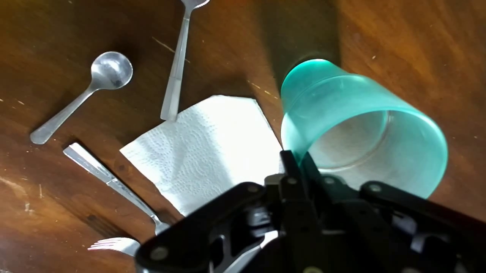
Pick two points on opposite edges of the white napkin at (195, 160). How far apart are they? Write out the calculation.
Actual span ≈ 14.5 cm
Endpoints: (153, 183), (268, 123)
Span in the image = √((268 - 153)² + (183 - 123)²) = 130 px
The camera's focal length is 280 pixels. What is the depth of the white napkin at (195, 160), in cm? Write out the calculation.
Distance = focal length · actual span / span in the image = 280 · 14.5 / 130 = 31.2 cm
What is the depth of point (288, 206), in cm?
10.0
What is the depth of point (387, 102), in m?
0.148
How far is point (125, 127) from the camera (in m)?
0.277
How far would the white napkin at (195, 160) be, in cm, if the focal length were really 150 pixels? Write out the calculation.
Distance = focal length · actual span / span in the image = 150 · 14.5 / 130 = 16.7 cm
